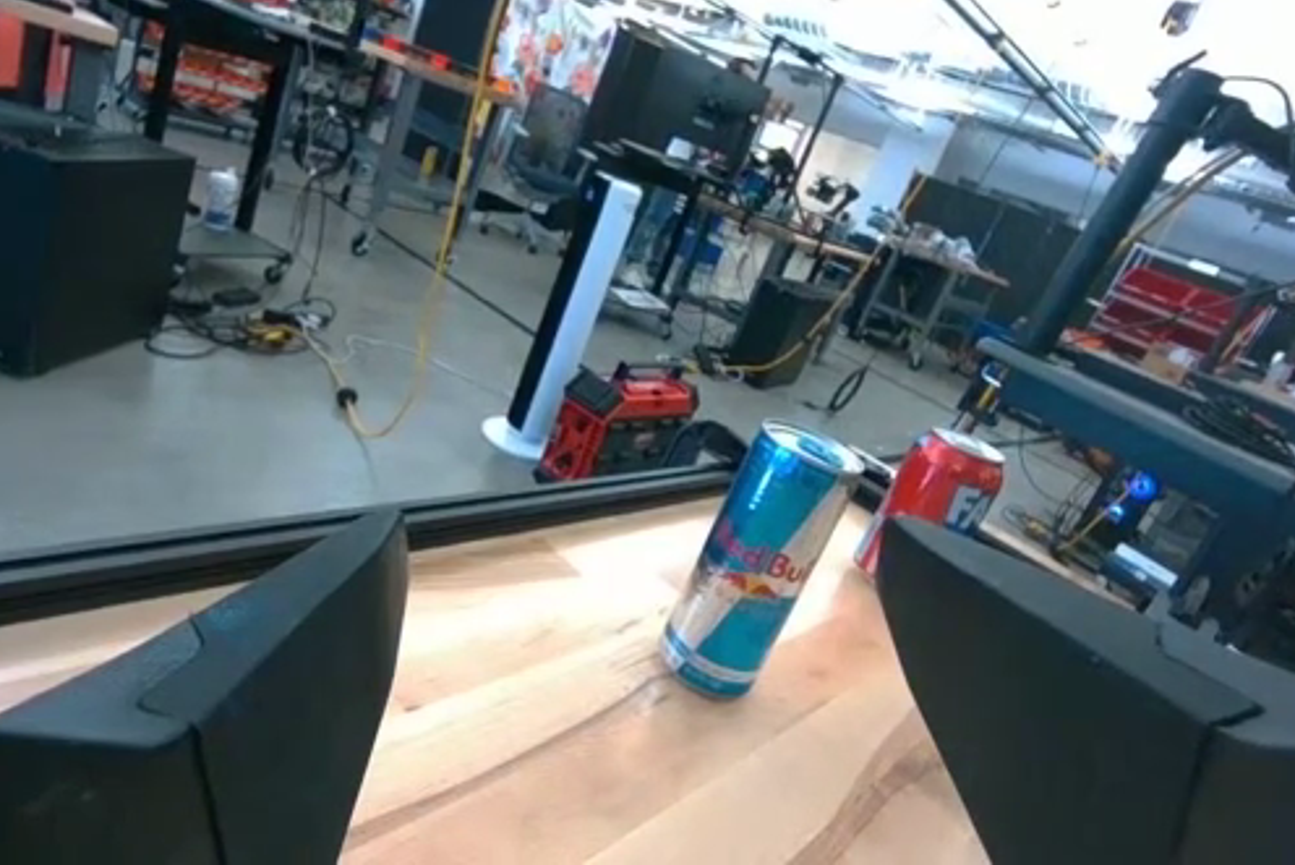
In reality, the blue can at pixel (797, 482) is 4.8cm wide.
The estimated depth of the blue can at pixel (797, 482) from the camera is 38.1cm.
Measured end to end, the blue can at pixel (797, 482) is approximately 13.6cm.
The camera is separated from the red can at pixel (946, 484) by 57.5cm.
In the real scene, the red can at pixel (946, 484) and the blue can at pixel (797, 482) are separated by 24.8cm, point to point.
